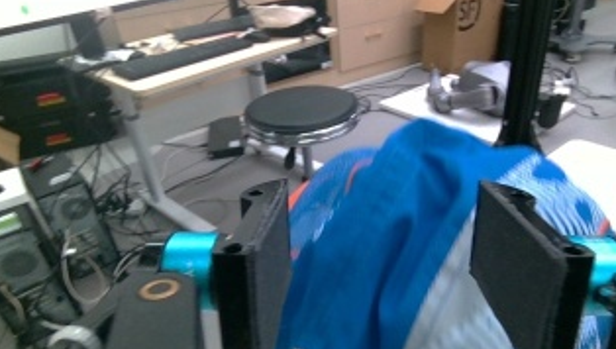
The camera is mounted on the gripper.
The distance from the camera to the spot at pixel (14,44) comes out to 2.4 meters.
Measured from the camera, the farther of the spot at pixel (171,151) and the spot at pixel (361,16) is the spot at pixel (361,16).
The spot at pixel (171,151) and the spot at pixel (14,44) are 1.0 meters apart.
The distance from the camera to the spot at pixel (479,12) is 2.8 meters.
The distance between the lens and the spot at pixel (110,77) is 1.3 meters.
The estimated depth of the spot at pixel (583,32) from the camera is 3.3 meters.
